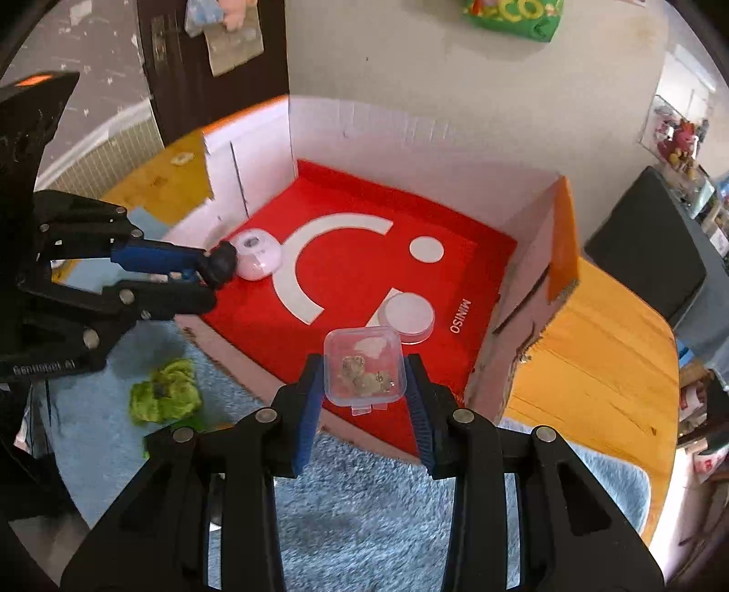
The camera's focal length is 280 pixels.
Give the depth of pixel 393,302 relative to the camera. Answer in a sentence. The depth of pixel 393,302 is 18 cm.
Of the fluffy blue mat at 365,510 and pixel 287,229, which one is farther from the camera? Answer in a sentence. Measured from the camera, the farther of pixel 287,229 and the fluffy blue mat at 365,510 is pixel 287,229.
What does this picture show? A black gripper holds a small clear square container over an open box with small round pink containers inside, on a wooden table partly covered by a blue-grey cloth.
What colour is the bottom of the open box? Red
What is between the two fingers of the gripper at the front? A small clear square container is between the gripper's fingers.
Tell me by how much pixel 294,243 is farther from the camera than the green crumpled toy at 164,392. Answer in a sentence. Subtracting the depth of the green crumpled toy at 164,392 from that of pixel 294,243 gives 8 cm.
